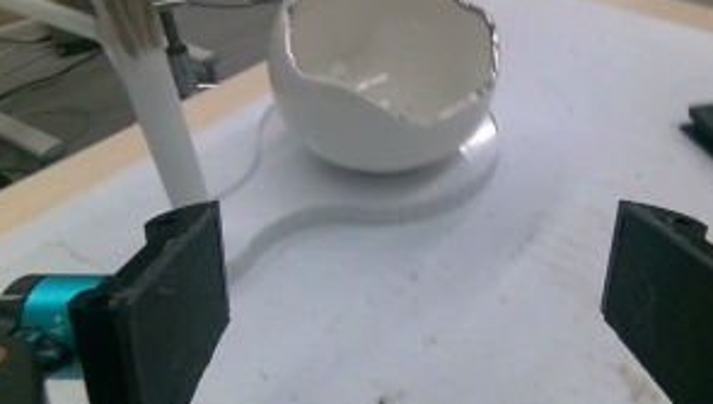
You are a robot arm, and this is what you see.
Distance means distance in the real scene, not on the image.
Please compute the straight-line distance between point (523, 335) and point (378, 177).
131 mm.

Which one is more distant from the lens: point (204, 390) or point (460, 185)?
Point (460, 185).

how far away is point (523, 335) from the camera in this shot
257 mm.

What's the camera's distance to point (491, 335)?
257 mm.

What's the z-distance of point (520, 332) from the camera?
257 mm.

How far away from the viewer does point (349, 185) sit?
328 mm.

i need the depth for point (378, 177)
333 mm.

